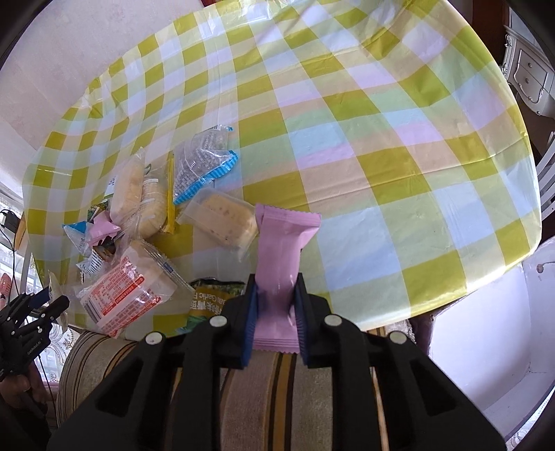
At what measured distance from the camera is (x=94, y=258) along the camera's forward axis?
0.159 metres

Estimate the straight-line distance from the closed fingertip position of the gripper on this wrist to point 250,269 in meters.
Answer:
0.045

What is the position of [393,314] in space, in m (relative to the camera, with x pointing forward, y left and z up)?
(0.127, -0.083, -0.062)

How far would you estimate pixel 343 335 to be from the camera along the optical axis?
6.8 cm

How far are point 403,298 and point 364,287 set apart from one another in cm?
3.2

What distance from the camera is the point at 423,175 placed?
0.517 feet

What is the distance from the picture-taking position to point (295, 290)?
0.355ft

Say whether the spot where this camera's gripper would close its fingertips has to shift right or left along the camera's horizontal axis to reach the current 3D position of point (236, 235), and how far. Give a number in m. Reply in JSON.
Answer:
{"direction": "left", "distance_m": 0.033}

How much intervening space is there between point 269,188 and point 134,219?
13.4cm

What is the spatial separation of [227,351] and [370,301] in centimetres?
10.9

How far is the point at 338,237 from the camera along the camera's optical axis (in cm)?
15.9

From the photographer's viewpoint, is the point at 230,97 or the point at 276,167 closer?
the point at 276,167

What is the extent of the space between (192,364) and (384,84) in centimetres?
32.8

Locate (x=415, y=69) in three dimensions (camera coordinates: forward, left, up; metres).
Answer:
(0.180, -0.186, 0.212)

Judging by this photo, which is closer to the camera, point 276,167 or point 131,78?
point 276,167

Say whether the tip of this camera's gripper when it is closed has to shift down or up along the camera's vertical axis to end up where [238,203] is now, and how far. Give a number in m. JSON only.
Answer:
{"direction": "up", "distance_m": 0.058}

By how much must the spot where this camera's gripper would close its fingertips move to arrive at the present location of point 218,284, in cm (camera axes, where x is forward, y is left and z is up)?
(1.8, 4.3, -0.4)

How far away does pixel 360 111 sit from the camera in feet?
0.672

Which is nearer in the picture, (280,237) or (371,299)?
(280,237)

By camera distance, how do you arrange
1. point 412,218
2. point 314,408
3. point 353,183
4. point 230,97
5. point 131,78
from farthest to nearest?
point 131,78 → point 230,97 → point 353,183 → point 412,218 → point 314,408

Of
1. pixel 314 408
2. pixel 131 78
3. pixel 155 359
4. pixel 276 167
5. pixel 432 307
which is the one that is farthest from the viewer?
pixel 131 78

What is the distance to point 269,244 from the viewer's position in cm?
11.4

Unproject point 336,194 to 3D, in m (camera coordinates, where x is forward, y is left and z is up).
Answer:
(0.174, -0.050, 0.029)

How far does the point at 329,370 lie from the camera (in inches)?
4.51

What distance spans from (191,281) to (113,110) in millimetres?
538

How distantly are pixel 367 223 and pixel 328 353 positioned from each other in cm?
11.6

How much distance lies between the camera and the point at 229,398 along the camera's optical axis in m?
0.104
